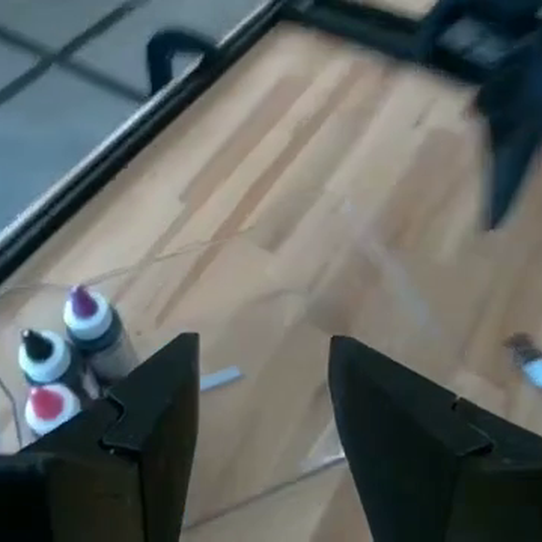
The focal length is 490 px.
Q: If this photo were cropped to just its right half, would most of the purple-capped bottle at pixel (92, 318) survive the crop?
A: No.
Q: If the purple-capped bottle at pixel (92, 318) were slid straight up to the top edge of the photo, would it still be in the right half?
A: No.
